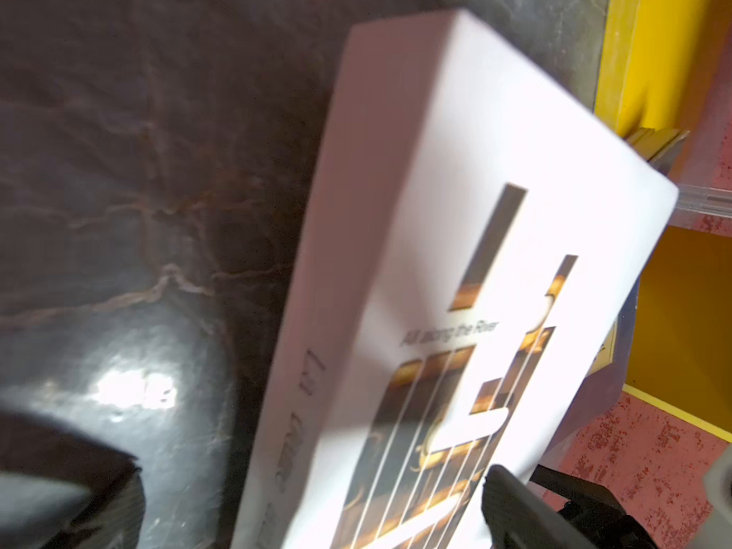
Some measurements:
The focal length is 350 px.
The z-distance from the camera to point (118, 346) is 72 millimetres.
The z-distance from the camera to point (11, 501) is 65 millimetres.
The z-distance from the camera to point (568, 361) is 162 millimetres.
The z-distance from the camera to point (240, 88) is 75 millimetres.
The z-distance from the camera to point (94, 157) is 59 millimetres.
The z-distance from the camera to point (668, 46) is 245 millimetres.
